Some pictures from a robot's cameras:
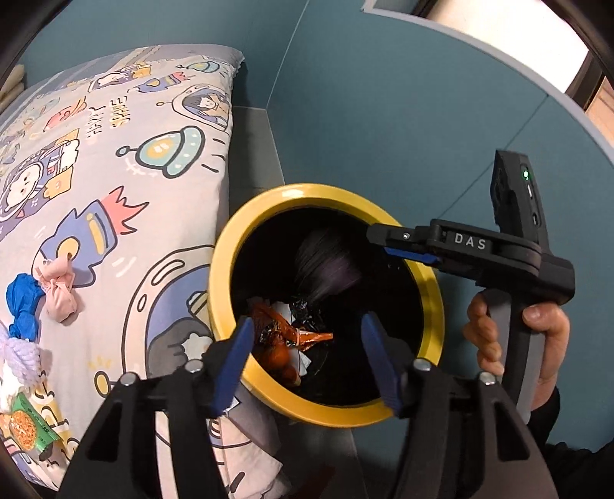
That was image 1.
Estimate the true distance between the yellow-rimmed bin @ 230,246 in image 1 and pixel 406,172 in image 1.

389 millimetres

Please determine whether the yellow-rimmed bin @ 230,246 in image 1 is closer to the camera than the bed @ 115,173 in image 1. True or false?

true

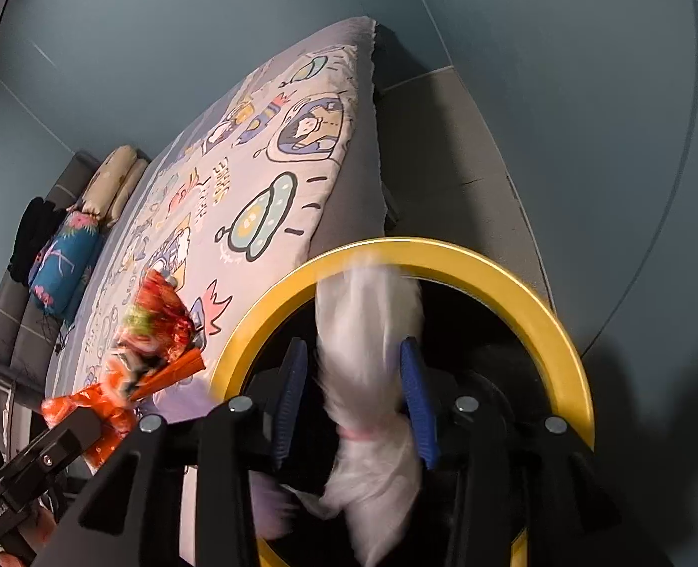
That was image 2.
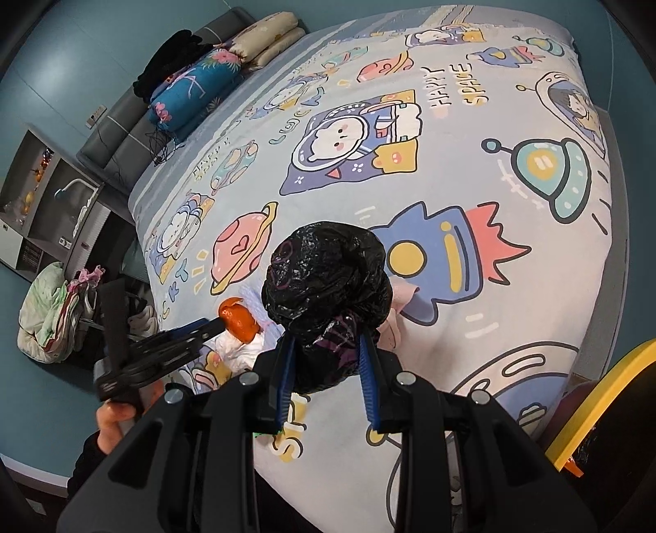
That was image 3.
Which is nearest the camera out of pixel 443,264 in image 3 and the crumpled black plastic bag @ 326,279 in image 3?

the crumpled black plastic bag @ 326,279 in image 3

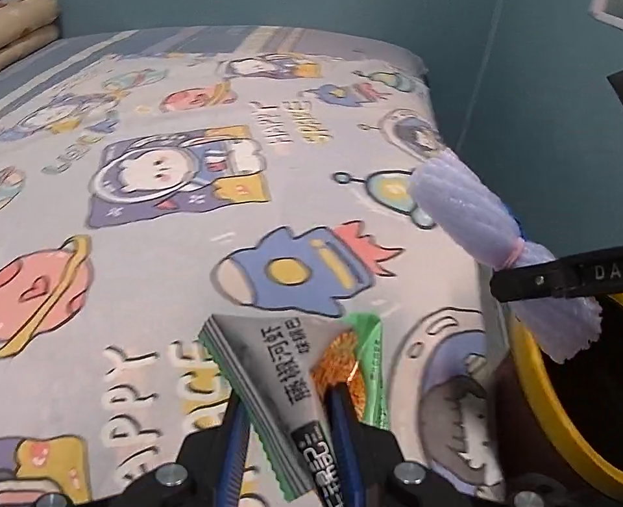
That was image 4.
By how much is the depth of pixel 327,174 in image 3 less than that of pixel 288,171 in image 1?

651 millimetres

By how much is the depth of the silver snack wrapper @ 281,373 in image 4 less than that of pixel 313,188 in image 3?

296 millimetres

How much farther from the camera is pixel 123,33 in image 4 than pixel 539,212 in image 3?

1310 millimetres

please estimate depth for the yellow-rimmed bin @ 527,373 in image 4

278 millimetres

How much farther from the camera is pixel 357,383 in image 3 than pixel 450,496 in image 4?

166 millimetres

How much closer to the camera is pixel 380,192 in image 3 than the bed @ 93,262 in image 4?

80 millimetres

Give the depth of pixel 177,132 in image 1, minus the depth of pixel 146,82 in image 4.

-529 millimetres

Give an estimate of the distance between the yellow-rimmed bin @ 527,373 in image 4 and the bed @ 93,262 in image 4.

452 millimetres

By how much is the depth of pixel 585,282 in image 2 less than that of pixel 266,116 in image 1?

1053 millimetres

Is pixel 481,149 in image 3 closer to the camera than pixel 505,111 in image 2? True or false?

true

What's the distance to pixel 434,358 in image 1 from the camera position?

224 millimetres

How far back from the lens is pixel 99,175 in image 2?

1459 millimetres

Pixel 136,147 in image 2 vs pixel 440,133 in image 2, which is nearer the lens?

pixel 440,133 in image 2

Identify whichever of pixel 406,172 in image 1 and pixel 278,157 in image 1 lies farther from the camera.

pixel 278,157 in image 1

